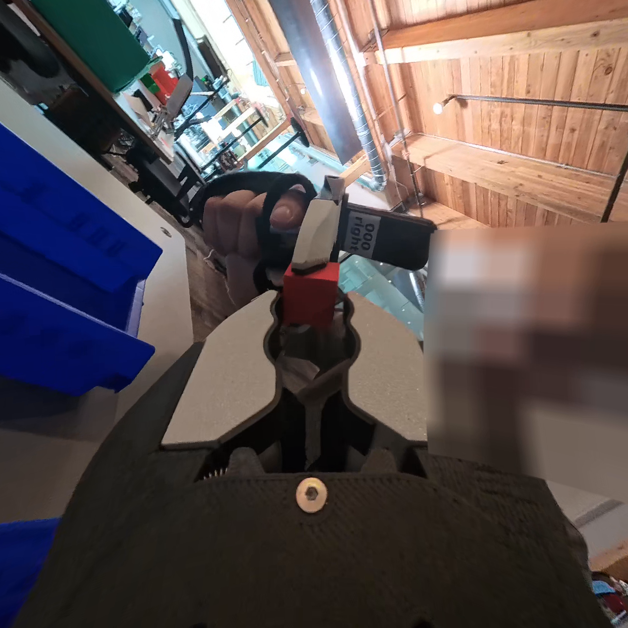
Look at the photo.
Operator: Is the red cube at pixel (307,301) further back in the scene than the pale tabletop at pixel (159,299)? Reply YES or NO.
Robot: NO
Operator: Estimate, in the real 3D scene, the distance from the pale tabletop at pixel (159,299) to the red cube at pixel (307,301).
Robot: 0.466 m
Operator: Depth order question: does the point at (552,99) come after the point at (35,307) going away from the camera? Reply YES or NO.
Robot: YES
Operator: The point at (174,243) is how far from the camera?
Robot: 0.722 m
